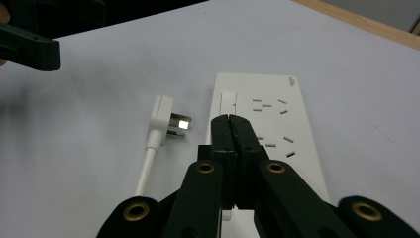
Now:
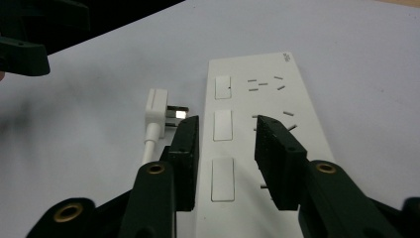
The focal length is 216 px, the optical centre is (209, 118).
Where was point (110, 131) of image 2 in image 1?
[110, 130]
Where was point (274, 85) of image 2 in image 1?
[278, 109]
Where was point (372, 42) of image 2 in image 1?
[372, 76]
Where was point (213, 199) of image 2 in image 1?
hidden
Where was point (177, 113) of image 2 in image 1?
[180, 123]
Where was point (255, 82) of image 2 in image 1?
[259, 103]
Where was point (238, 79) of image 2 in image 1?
[243, 97]
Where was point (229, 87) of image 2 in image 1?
[234, 104]
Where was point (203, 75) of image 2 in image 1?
[208, 86]
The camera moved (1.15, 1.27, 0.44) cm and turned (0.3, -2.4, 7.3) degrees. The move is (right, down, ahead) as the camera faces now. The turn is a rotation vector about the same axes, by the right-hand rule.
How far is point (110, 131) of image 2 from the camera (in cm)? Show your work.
Same point in image 1: (110, 130)
Lens distortion: small
With the camera's turn undone = (110, 130) rotated by (-0.3, 2.4, -7.3) degrees = (123, 143)
Parallax in x = 123 − 110 = 13 px
Pixels from centre = 123 − 209 = -86 px
Depth = (focal length × move right − pixels from centre × move ahead) ÷ parallax = (216 × 1.15 − (-86) × 0.44) ÷ 13 = (248.4 − (-37.84)) ÷ 13 = 286.24 ÷ 13 = 22.0 cm
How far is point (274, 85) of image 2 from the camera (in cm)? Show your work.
Same point in image 1: (278, 109)
Lens distortion: small
With the camera's turn undone = (278, 109) rotated by (-0.3, 2.4, -7.3) degrees = (286, 101)
Parallax in y = 101 − 85 = 16 px
Pixels from centre = 101 − 118 = -17 px
Depth = (focal length × move down − pixels from centre × move ahead) ÷ parallax = (216 × 1.27 − (-17) × 0.44) ÷ 16 = (274.32 − (-7.48)) ÷ 16 = 281.8 ÷ 16 = 17.6 cm
